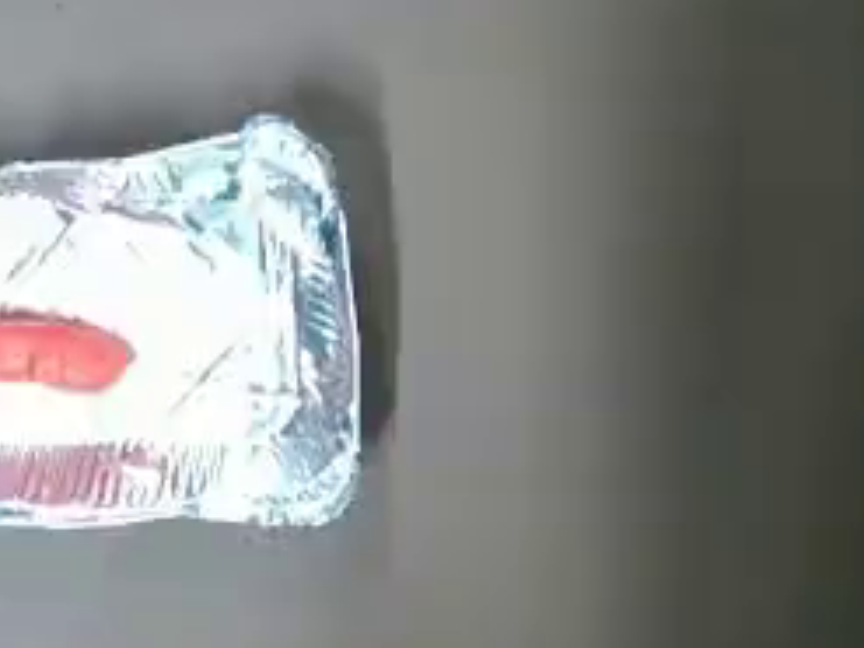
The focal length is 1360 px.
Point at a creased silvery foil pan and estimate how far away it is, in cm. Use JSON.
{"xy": [54, 345], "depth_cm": 55.7}
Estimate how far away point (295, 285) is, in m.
0.541
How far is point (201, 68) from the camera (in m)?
0.536
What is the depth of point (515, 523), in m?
0.586
